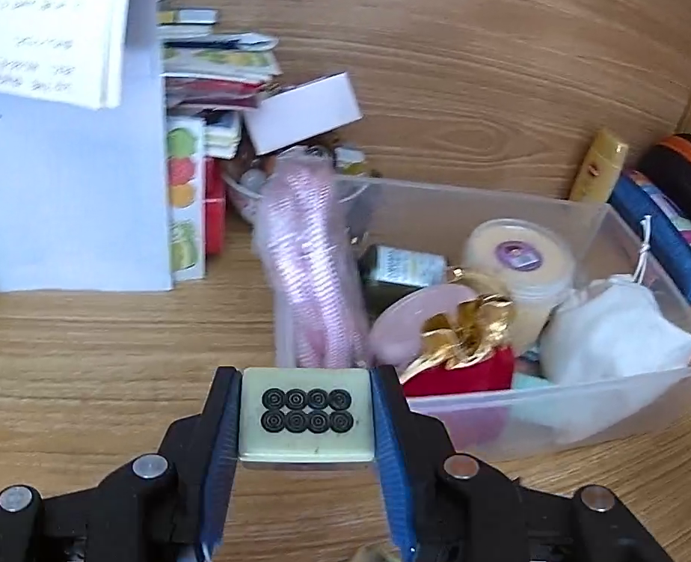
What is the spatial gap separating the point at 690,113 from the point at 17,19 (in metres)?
0.62

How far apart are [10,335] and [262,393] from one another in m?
0.21

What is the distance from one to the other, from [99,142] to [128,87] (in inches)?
1.42

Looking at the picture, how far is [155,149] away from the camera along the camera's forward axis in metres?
0.21

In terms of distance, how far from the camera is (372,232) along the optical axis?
30.5 cm

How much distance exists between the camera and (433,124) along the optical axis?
0.38 metres

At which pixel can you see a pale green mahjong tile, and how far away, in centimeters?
[306, 417], 10.7 centimeters

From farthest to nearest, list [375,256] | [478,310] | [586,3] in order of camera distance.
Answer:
[586,3] > [375,256] > [478,310]

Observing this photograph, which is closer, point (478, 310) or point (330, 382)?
point (330, 382)

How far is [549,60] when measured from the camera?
359mm

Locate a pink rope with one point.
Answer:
(308,259)

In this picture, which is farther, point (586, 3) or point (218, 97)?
point (586, 3)

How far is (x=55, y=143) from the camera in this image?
19.6cm

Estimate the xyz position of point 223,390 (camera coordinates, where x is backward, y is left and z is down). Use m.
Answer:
(-0.102, 0.028, 0.026)

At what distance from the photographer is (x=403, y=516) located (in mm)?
73

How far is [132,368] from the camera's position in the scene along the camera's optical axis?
229mm

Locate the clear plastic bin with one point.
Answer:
(547, 417)

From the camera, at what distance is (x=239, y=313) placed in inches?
10.83

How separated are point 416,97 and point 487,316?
23.4 cm

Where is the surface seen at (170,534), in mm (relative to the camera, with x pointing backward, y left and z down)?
(-64, 28, 43)
